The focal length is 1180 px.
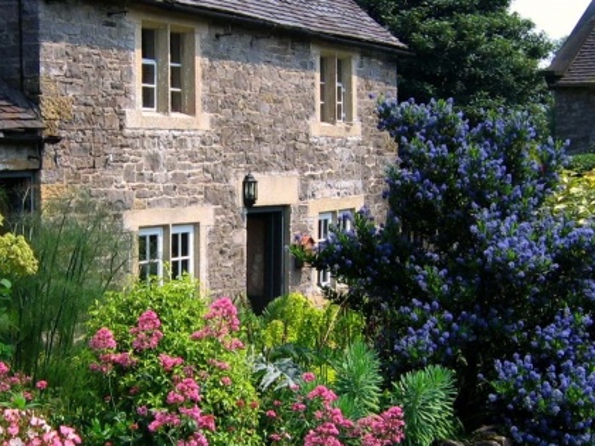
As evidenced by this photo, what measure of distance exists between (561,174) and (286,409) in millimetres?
4910

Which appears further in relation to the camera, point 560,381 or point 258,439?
point 560,381

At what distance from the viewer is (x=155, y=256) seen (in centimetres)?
1333

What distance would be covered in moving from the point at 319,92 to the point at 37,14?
593cm

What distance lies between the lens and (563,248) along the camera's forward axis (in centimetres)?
873

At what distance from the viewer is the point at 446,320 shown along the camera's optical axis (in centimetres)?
856

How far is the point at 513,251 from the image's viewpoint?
8.45m

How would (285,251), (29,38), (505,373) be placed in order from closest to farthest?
(505,373), (29,38), (285,251)

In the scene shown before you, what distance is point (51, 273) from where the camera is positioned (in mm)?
7830

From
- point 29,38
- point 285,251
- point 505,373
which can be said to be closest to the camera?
point 505,373

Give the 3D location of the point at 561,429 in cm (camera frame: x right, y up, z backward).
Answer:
(180, -142, -831)

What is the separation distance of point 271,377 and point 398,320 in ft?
5.36

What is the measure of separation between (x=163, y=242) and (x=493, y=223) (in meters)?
5.66

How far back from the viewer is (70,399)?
7.04 m

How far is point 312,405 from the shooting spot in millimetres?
7120

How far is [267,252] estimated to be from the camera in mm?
16001

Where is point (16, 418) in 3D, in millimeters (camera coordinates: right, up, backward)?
(-1365, -953, -5629)

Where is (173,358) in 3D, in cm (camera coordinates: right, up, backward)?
(-69, -76, -657)

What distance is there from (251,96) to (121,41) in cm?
267

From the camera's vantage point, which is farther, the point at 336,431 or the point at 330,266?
the point at 330,266

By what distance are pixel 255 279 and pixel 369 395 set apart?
27.2 feet

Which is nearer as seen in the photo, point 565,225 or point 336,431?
point 336,431

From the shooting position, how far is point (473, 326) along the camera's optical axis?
28.3 feet
